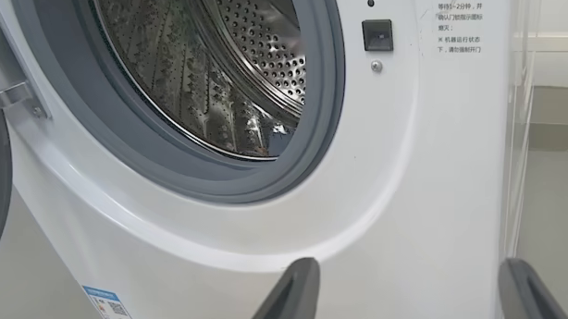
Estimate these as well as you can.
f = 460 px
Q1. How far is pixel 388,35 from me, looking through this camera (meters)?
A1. 0.312 meters

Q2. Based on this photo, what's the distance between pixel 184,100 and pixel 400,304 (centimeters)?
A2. 38.4 centimeters

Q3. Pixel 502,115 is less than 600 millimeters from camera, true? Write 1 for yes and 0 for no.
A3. 1

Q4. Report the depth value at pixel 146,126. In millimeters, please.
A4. 540 millimeters

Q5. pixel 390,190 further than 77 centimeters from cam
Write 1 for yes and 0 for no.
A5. 0

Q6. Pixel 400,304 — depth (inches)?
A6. 16.3 inches

